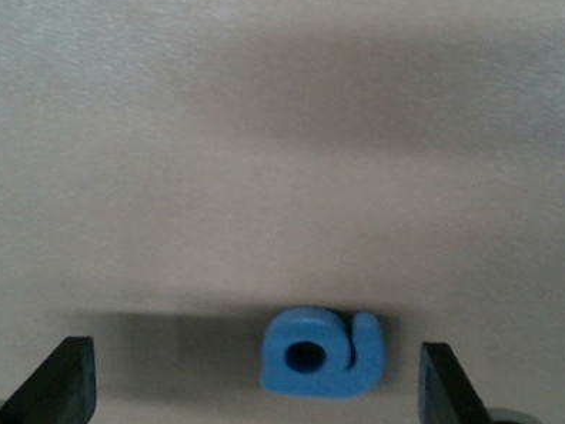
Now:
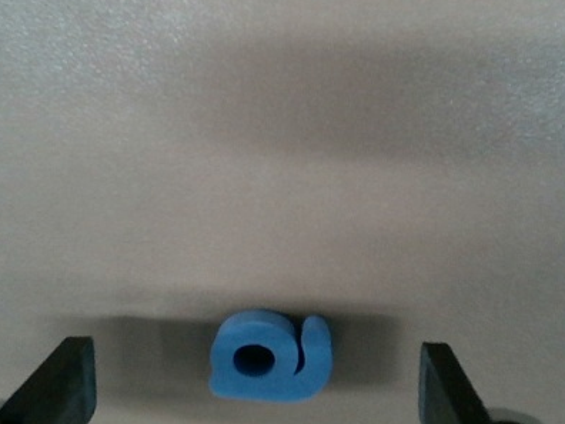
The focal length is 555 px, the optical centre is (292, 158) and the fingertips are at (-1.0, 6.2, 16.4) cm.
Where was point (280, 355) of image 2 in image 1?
[331, 351]
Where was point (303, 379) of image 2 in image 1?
[354, 375]
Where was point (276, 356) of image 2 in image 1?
[327, 352]
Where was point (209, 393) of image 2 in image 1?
[256, 390]
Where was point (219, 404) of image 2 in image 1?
[257, 402]
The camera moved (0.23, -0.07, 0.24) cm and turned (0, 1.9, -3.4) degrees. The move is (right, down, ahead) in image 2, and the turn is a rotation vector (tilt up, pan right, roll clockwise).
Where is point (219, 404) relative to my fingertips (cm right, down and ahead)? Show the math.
Same point in image 1: (257, 402)
Lens distortion: small
Corrected for the turn = (257, 402) rotated by (0, -1.9, 3.4) degrees = (224, 400)
Disparity in x = 224 − 219 = 5 px, too small to triangulate
Depth ≈ 16.4 cm
Right of the camera = (x − centre x) × depth ÷ focal length = (219 − 292) × 16.4 ÷ 555 = -2.2 cm
Down from the camera = (y − centre y) × depth ÷ focal length = (404 − 158) × 16.4 ÷ 555 = 7.3 cm
Offset = (right, down, depth) − fingertips = (-2.2, 7.3, 16.4) − (-1.0, 6.2, 16.4) = (-1.2, 1.1, 0.0) cm
Between the fingers? maybe
